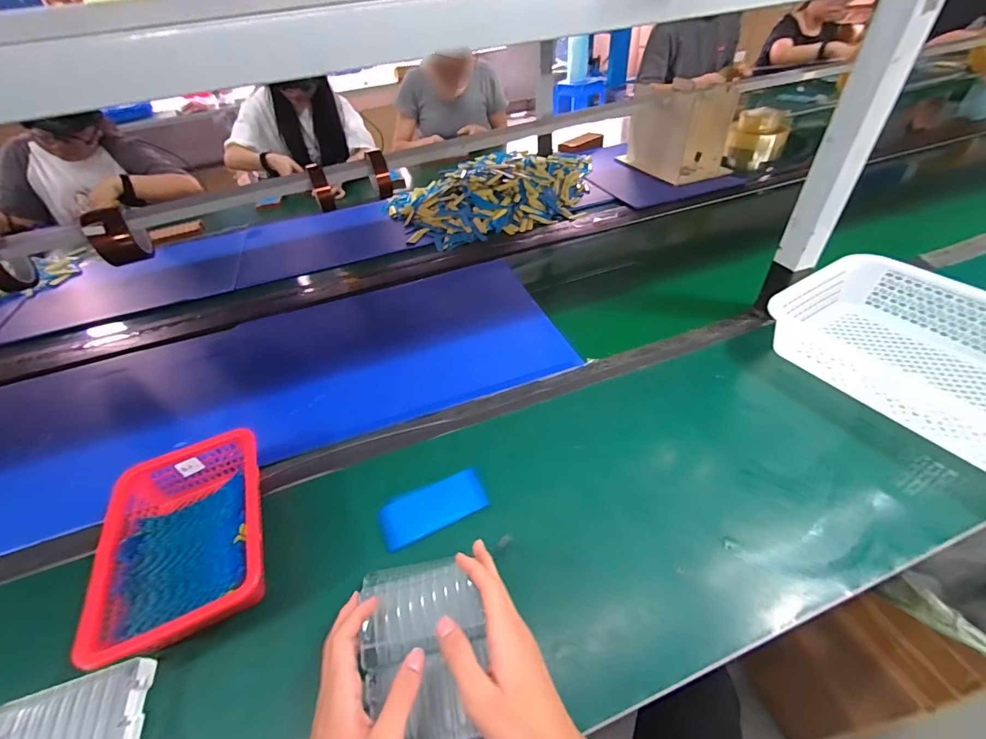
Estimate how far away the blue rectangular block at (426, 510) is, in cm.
49.4
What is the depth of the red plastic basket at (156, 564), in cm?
45.3
